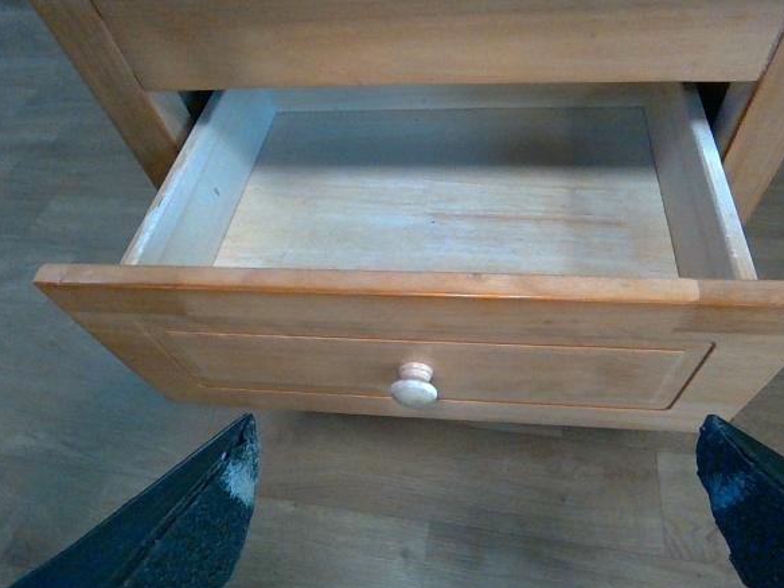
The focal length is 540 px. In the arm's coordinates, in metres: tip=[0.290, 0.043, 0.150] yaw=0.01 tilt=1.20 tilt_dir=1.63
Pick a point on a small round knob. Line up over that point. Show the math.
Small round knob: at (413, 384)
Spot straight below the gripper: below the picture
Error right in the picture ≈ -0.030 m
Error up in the picture ≈ 0.097 m
Picture right, in the arm's axes = (cos(yaw), sin(yaw)) = (cos(0.01), sin(0.01)) = (1.000, 0.010)
Picture up, in the arm's axes = (-sin(yaw), cos(yaw)) = (-0.010, 1.000)
Move = error right * picture right + error up * picture up = -0.030 * (1.000, 0.010) + 0.097 * (-0.010, 1.000) = (-0.031, 0.097) m
Goal = tip + move = (0.290, 0.043) + (-0.031, 0.097) = (0.259, 0.140) m
Length of the move = sqrt((-0.031)^2 + 0.097^2) = 0.102 m
Lined up before moving (within 0.02 m)? 0.102 >= 0.02, so no
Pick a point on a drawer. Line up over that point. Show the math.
Drawer: at (437, 288)
Spot straight below the gripper: below the picture
Error right in the picture ≈ -0.012 m
Error up in the picture ≈ 0.108 m
Picture right, in the arm's axes = (cos(yaw), sin(yaw)) = (cos(0.01), sin(0.01)) = (1.000, 0.010)
Picture up, in the arm's axes = (-sin(yaw), cos(yaw)) = (-0.010, 1.000)
Move = error right * picture right + error up * picture up = -0.012 * (1.000, 0.010) + 0.108 * (-0.010, 1.000) = (-0.013, 0.108) m
Goal = tip + move = (0.290, 0.043) + (-0.013, 0.108) = (0.277, 0.151) m
Length of the move = sqrt((-0.013)^2 + 0.108^2) = 0.109 m
Lined up before moving (within 0.02 m)? 0.109 >= 0.02, so no
